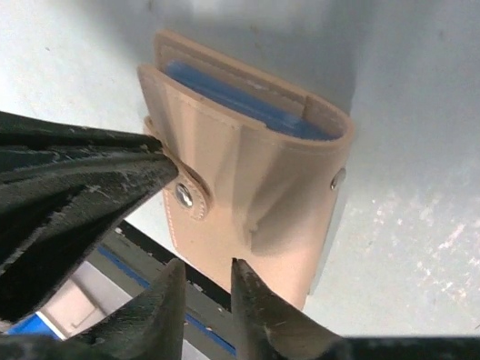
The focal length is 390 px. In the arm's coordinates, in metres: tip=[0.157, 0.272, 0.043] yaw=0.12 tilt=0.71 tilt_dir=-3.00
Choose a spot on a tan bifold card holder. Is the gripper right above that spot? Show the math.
Tan bifold card holder: pixel (250, 195)
Spot straight below the gripper: (233, 239)
Gap right in the image ≈ 0.007 m
Gap up in the image ≈ 0.032 m
Image right, in the arm's axes = (cos(yaw), sin(yaw)) = (cos(0.12), sin(0.12)) = (0.993, 0.120)
Image up, in the arm's axes = (-sin(yaw), cos(yaw)) = (-0.120, 0.993)
Move = gap right * image right + gap up * image up = 0.007 * (0.993, 0.120) + 0.032 * (-0.120, 0.993) = (0.003, 0.033) m
New position = tip + move = (0.157, 0.272) + (0.003, 0.033) = (0.160, 0.305) m
Distance to move = sqrt(0.003^2 + 0.033^2) = 0.033 m
Lined up (within 0.02 m)? 0.033 >= 0.02, so no
